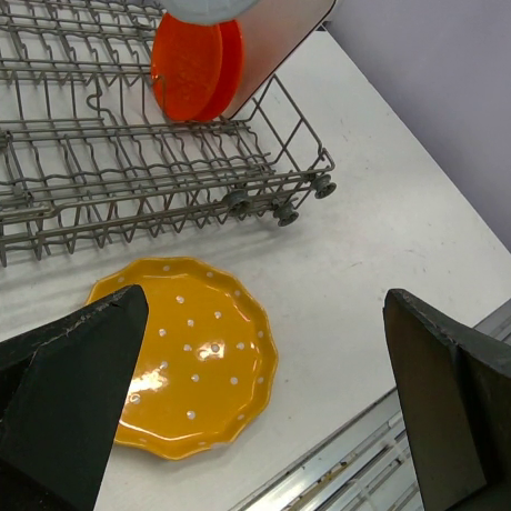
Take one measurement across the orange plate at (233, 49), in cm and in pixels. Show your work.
Physical size ≈ 11.5 cm
Edge pixels: (212, 118), (237, 24)
Size in pixels = √((237 - 212)² + (118 - 24)²) = 97 px
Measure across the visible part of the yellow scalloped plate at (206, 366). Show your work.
Physical size ≈ 18.8 cm
Edge pixels: (168, 259), (206, 449)
Size in pixels = √((206 - 168)² + (449 - 259)²) = 194 px
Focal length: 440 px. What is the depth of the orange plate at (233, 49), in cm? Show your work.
Distance from the camera = focal length · physical size / size in pixels = 440 · 11.5 / 97 = 52.2 cm
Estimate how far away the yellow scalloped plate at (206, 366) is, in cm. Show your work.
Distance from the camera = focal length · physical size / size in pixels = 440 · 18.8 / 194 = 42.6 cm
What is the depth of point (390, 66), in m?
0.911
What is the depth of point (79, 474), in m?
0.102
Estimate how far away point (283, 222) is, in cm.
55.3
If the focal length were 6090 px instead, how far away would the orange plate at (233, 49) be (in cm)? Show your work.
Distance from the camera = focal length · physical size / size in pixels = 6090 · 11.5 / 97 = 722.0 cm
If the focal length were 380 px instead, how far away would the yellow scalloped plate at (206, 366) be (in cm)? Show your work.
Distance from the camera = focal length · physical size / size in pixels = 380 · 18.8 / 194 = 36.8 cm
